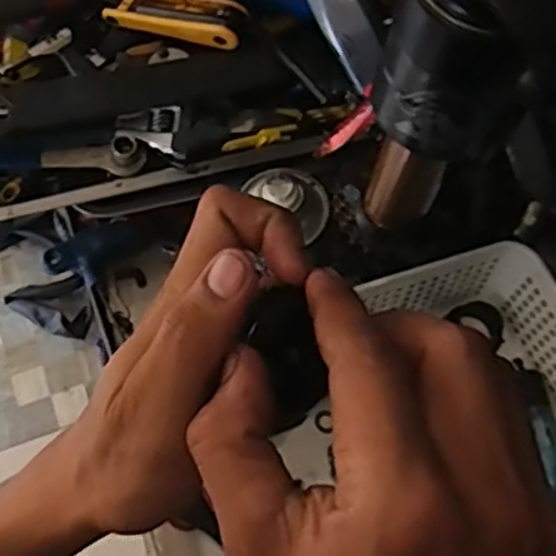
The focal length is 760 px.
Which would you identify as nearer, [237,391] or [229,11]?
[237,391]

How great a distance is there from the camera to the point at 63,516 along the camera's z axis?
0.903ft

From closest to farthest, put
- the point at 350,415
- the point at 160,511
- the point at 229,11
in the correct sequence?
the point at 350,415
the point at 160,511
the point at 229,11

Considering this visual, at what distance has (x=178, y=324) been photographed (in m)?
0.241

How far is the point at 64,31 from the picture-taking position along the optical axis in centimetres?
63.2

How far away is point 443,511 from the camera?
0.638ft

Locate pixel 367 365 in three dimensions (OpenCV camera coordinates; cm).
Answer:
(2.5, 2.4, 22.0)

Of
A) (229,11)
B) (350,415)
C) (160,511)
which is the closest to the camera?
(350,415)

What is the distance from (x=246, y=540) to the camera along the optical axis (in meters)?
0.224

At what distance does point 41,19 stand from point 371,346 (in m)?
0.539

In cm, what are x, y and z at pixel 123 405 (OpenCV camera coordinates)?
(-5.1, 4.1, 24.9)

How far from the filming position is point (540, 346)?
1.961ft

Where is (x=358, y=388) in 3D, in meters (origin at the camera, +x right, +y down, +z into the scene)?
(0.022, 0.030, 0.218)

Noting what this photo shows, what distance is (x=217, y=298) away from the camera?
243 millimetres

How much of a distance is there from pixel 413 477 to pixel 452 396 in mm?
35

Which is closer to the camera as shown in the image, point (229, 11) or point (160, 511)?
point (160, 511)

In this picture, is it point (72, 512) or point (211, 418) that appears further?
point (72, 512)

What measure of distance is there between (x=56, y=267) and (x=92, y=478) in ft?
1.271

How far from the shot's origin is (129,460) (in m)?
0.252

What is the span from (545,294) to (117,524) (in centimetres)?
40.7

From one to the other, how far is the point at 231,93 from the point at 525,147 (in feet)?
0.777

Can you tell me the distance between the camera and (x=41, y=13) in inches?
25.17

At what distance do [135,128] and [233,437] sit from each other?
414mm
